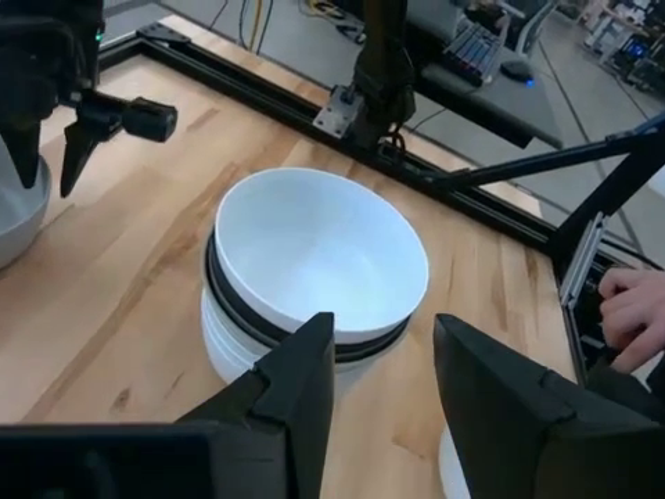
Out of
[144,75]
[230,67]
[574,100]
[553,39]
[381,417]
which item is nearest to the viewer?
[381,417]

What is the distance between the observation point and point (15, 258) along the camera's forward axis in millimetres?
381

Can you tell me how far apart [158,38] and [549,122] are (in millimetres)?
813

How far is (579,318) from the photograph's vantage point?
0.765 meters

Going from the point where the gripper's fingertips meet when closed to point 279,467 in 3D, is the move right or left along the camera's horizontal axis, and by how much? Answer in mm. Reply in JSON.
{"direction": "left", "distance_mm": 19}

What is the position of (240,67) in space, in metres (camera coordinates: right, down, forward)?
(-0.149, -0.295, 0.732)

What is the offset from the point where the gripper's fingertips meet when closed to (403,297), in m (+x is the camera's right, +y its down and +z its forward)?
(0.040, 0.015, 0.222)

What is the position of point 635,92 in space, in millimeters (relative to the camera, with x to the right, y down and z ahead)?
(3241, -1684, 4680)

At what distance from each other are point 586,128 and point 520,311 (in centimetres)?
339.0

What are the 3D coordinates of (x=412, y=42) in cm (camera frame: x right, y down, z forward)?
(17.1, -44.5, 96.0)

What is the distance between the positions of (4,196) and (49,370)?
0.589 ft

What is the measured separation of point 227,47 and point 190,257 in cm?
49.9

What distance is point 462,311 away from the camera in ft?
1.801

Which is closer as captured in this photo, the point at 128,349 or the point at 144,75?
the point at 128,349

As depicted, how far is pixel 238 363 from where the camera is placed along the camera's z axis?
318mm

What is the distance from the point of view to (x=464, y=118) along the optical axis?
99.8 centimetres

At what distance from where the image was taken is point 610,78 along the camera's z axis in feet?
16.046

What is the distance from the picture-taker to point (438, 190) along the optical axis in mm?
702

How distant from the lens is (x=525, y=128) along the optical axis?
3.092ft

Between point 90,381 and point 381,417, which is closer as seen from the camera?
point 90,381

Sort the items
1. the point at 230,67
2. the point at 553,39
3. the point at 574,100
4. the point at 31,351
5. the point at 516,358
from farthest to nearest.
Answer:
the point at 553,39
the point at 574,100
the point at 230,67
the point at 31,351
the point at 516,358

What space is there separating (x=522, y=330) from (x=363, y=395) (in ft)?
0.876

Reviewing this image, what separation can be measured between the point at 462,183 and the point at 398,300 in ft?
1.356

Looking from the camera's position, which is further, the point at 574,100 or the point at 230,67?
the point at 574,100

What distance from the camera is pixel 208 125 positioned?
621 millimetres

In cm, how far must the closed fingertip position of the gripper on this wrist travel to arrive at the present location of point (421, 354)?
38.6

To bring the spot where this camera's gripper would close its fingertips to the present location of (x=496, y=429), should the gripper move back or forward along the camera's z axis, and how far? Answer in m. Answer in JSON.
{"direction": "back", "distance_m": 0.038}
